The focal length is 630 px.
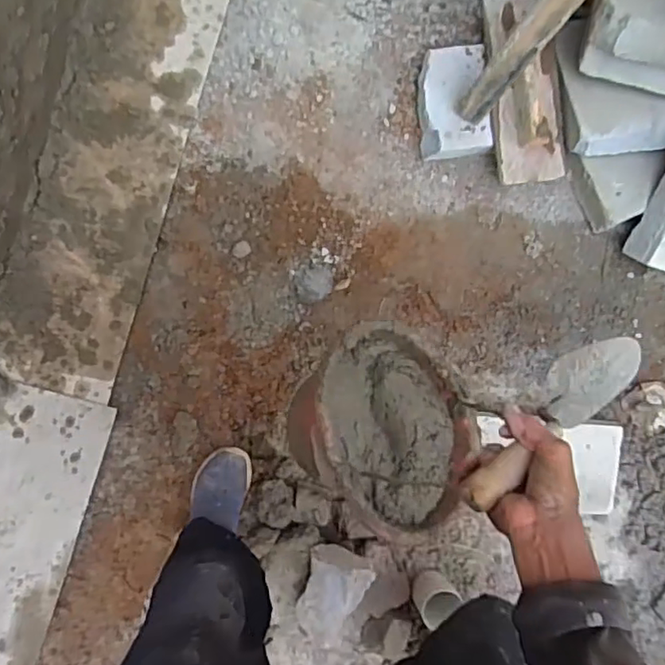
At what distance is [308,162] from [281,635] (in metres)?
0.999

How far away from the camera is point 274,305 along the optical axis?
130.3 cm

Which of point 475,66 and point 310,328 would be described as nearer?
point 475,66

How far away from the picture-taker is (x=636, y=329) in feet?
4.333

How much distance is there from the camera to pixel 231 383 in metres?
1.305

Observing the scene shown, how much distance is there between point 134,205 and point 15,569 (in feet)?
2.398

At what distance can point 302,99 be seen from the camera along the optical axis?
1228 millimetres

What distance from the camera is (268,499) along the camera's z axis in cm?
130.9

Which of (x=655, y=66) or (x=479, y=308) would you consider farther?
(x=479, y=308)

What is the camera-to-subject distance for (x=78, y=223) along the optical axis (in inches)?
46.35

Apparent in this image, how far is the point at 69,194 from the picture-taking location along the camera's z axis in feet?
3.853

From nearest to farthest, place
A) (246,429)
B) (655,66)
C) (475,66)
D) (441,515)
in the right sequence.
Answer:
(441,515) < (655,66) < (475,66) < (246,429)

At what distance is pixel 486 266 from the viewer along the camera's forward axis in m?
1.294

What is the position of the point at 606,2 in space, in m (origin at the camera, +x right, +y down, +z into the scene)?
(0.457, -0.550, 1.045)

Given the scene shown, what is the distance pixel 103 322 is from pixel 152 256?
6.22 inches

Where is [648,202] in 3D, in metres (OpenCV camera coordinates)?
(0.624, -0.257, 1.235)

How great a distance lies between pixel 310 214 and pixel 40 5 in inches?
22.44

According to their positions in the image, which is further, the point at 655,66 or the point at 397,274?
the point at 397,274

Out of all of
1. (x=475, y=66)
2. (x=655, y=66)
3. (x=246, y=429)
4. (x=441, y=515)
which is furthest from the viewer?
(x=246, y=429)

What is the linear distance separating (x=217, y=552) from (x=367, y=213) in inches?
27.80

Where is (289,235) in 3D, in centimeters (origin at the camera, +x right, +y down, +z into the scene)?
(-8.7, -19.8, 127.4)

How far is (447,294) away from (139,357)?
640mm

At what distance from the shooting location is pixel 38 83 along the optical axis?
105.2 cm
